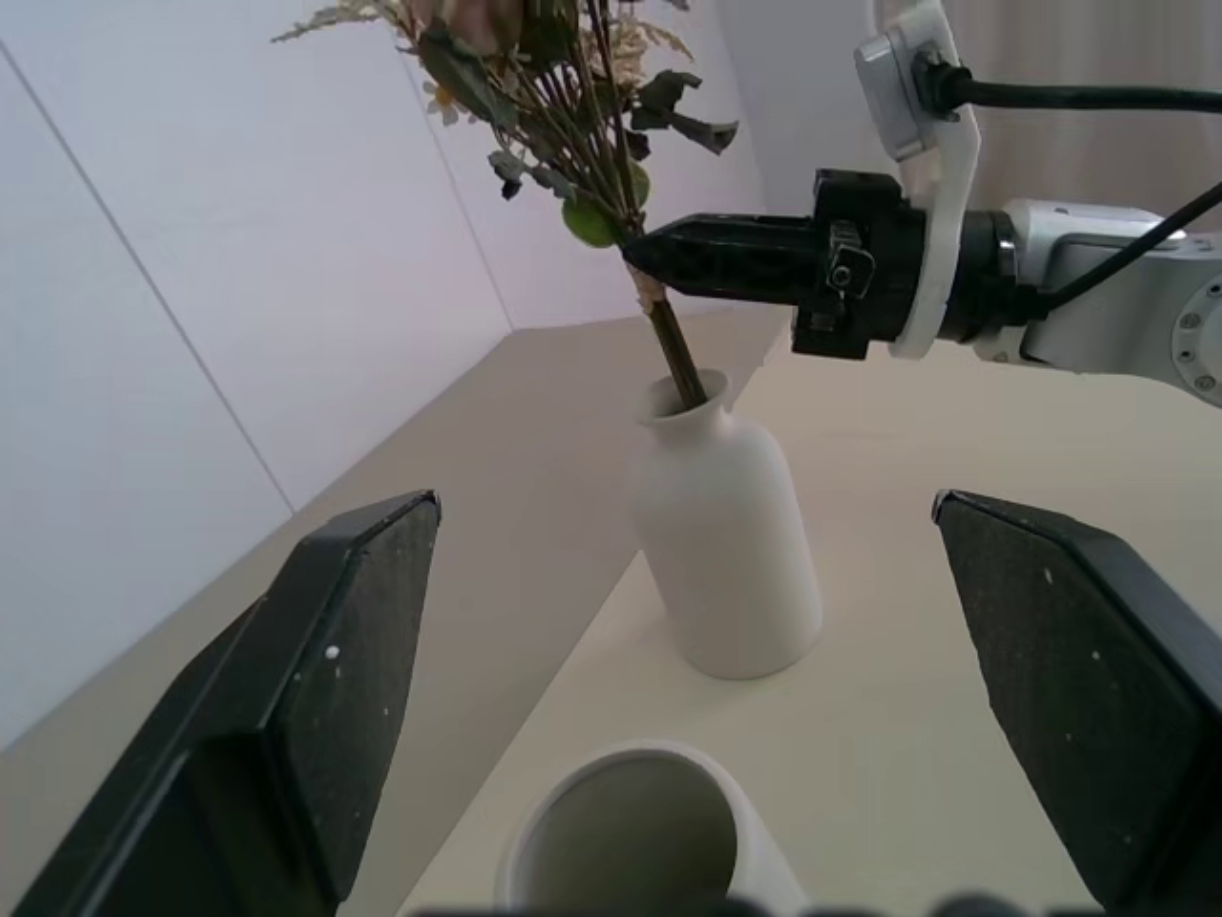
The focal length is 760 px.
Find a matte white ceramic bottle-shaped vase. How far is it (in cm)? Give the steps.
Pixel: (711, 486)
Edge pixels: (643, 545), (796, 506)
Apparent size = √((796 − 643)² + (545 − 506)²) = 158 px
Real size ≈ 7.4 cm
Distance = focal length × real size ÷ apparent size = 760 × 7.4 ÷ 158 = 35.6 cm
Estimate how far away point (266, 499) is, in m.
0.69
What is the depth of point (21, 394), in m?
0.53
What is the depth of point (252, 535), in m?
0.68
